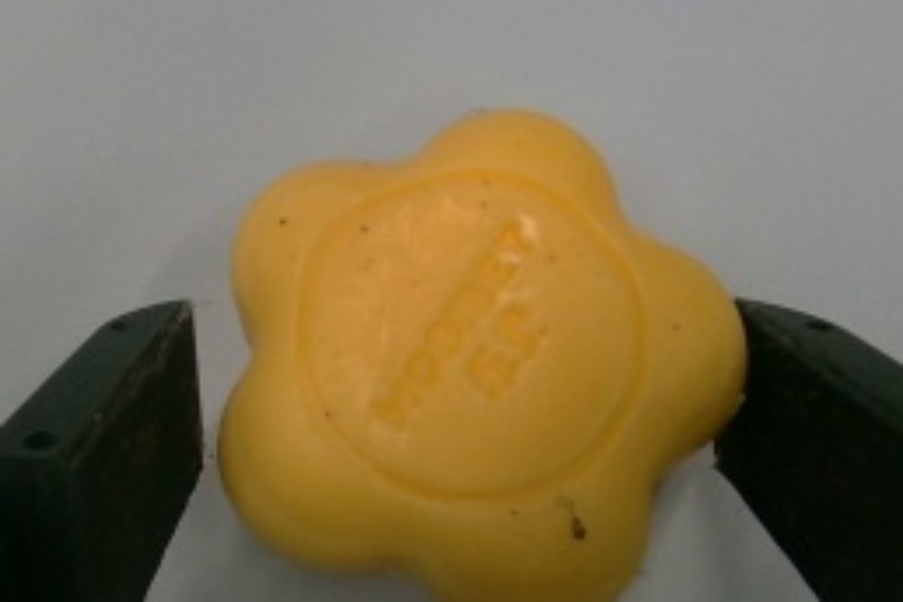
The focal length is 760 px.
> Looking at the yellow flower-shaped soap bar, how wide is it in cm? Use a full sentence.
The width of the yellow flower-shaped soap bar is 5.7 centimeters.
